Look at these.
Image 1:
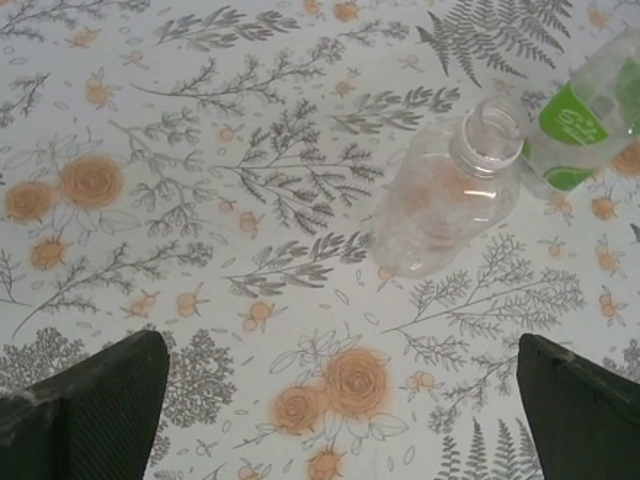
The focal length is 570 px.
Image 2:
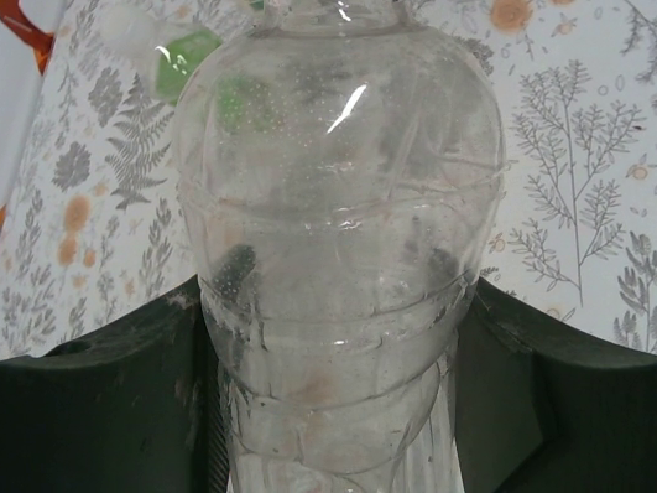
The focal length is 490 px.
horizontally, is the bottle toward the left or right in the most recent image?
left
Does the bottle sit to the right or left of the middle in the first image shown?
right
